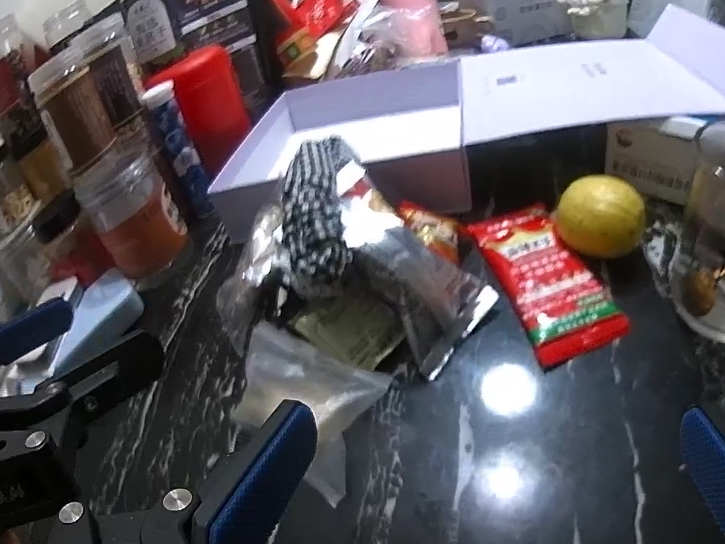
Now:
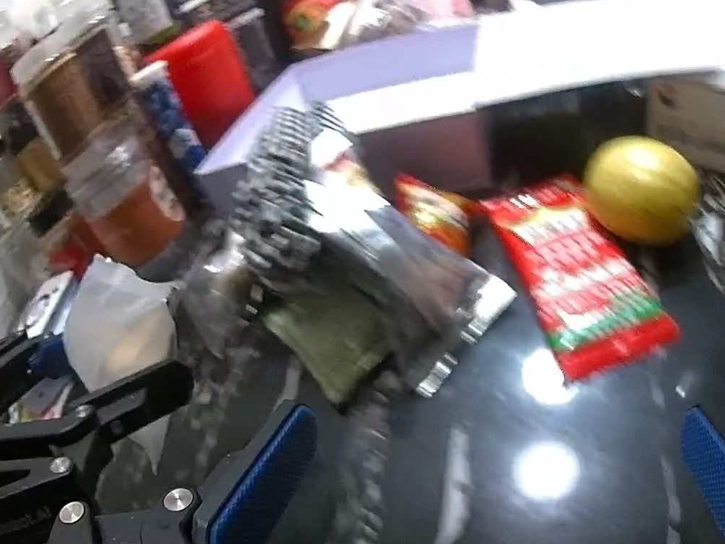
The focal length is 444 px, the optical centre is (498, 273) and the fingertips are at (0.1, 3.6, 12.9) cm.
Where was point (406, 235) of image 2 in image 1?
[419, 251]
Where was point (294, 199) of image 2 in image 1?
[333, 219]
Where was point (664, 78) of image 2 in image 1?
[621, 123]
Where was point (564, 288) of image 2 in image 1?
[539, 294]
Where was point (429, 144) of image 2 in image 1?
[423, 173]
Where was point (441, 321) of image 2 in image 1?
[447, 321]
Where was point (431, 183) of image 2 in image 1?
[426, 207]
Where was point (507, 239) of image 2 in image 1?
[490, 255]
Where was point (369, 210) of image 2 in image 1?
[389, 230]
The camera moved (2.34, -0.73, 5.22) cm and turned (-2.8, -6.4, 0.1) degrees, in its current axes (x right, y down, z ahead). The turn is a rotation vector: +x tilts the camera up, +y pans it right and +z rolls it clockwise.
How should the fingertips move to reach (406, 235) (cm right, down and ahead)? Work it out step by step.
In image 1: (419, 251)
Lens distortion: small
Corrected for the turn = (419, 251) rotated by (2.8, 6.4, -0.1) degrees = (469, 230)
Shift in x = 469 - 406 = 63 px
Pixels from centre = 469 - 498 = -29 px
Depth = (focal length * move right - pixels from centre * move ahead) / shift = (444 * 2.34 - (-29) * 5.22) / 63 = (1038.96 - (-151.38)) / 63 = 1190.34 / 63 = 18.9 cm
Right of the camera = (x - centre x) * depth / focal length = (406 - 498) * 18.9 / 444 = -3.9 cm
Down from the camera = (y - centre y) * depth / focal length = (235 - 273) * 18.9 / 444 = -1.6 cm
Offset = (right, down, depth) - fingertips = (-3.9, -1.6, 18.9) - (0.1, 3.6, 12.9) = (-4.0, -5.2, 6.0) cm
Is that point where the fingertips would close? no
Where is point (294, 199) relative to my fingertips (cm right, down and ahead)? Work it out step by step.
In image 1: (333, 219)
Lens distortion: too large to triangulate
Estimated depth ≈ 16.1 cm
Right of the camera ≈ -8.1 cm
Down from the camera ≈ -2.9 cm
Offset = (right, down, depth) - fingertips = (-8.1, -2.9, 16.1) - (0.1, 3.6, 12.9) = (-8.2, -6.5, 3.2) cm
Is that point where the fingertips would close? no
